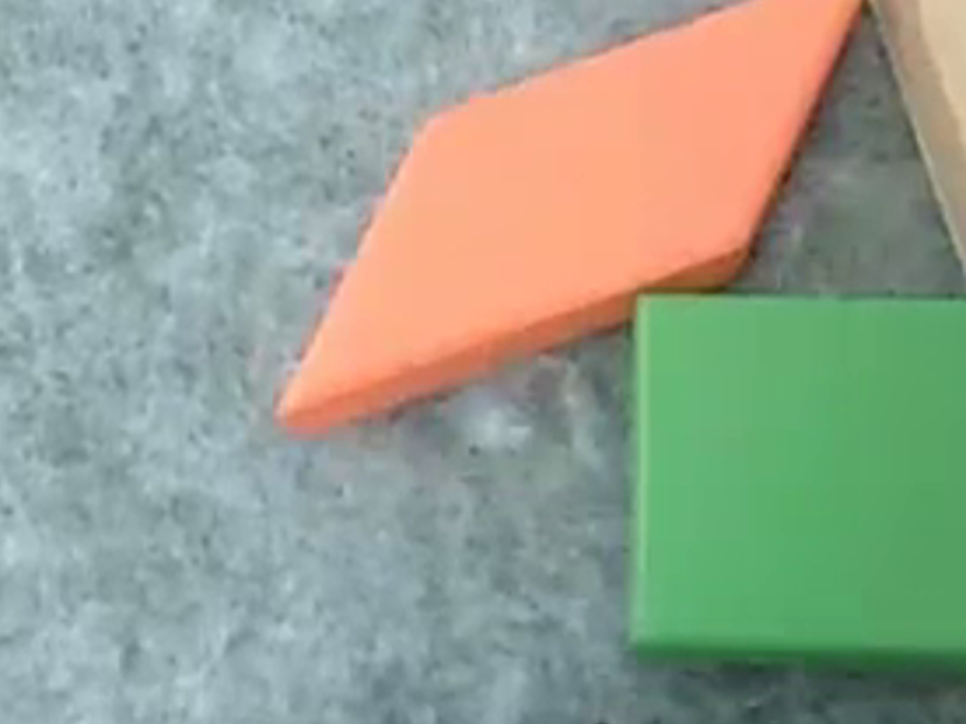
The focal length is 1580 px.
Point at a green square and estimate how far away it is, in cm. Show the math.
Pixel: (831, 470)
Edge pixels: (827, 658), (831, 301)
Apparent span = √((831 − 827)² + (658 − 301)²) = 357 px
Actual span ≈ 3.4 cm
Depth = focal length × actual span / apparent span = 1580 × 3.4 / 357 = 15.0 cm
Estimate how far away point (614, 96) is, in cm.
15.9
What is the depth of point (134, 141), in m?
0.164
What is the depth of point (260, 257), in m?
0.161
